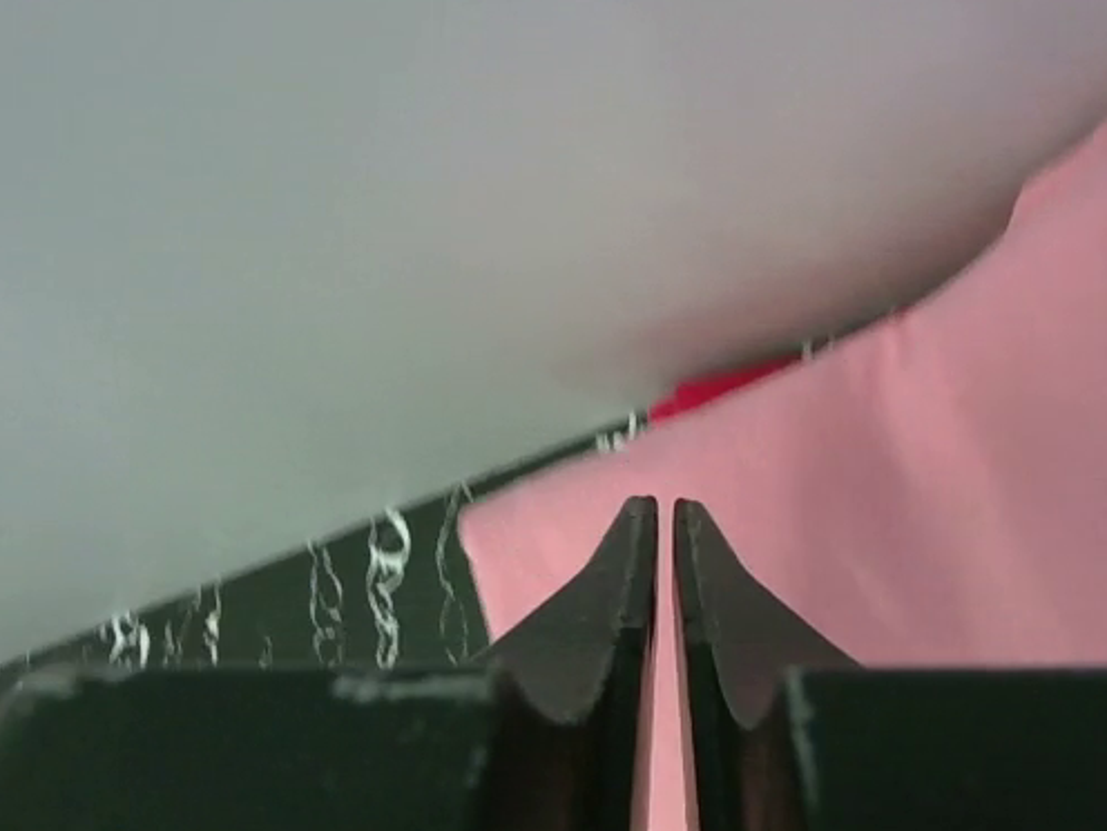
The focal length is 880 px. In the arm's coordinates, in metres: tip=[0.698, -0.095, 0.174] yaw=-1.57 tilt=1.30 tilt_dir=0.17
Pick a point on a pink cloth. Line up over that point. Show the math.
Pink cloth: pixel (1103, 456)
Spot straight below the gripper: (850, 596)
Error right in the picture ≈ 0.064 m
Error up in the picture ≈ 0.024 m
Picture right, in the arm's axes = (cos(yaw), sin(yaw)) = (cos(-1.57), sin(-1.57)) = (0.001, -1.000)
Picture up, in the arm's axes = (-sin(yaw), cos(yaw)) = (1.000, 0.001)
Move = error right × picture right + error up × picture up = 0.064 × (0.001, -1.000) + 0.024 × (1.000, 0.001) = (0.024, -0.064) m
New position = tip + move = (0.698, -0.095) + (0.024, -0.064) = (0.722, -0.159) m
Distance to move = √(0.024² + (-0.064)²) = 0.068 m
Lined up already (within 0.02 m)? 0.068 ≥ 0.02, so no
